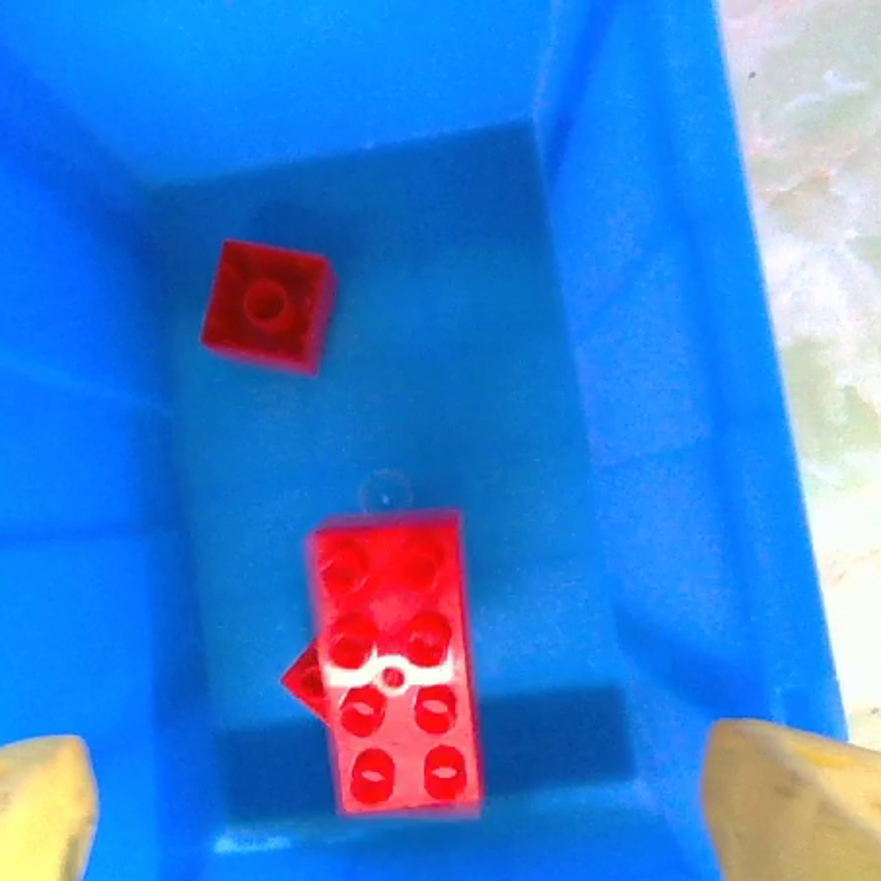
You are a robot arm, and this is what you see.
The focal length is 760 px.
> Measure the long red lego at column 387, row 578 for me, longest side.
about 2.6 inches
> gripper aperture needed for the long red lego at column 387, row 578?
about 1.3 inches
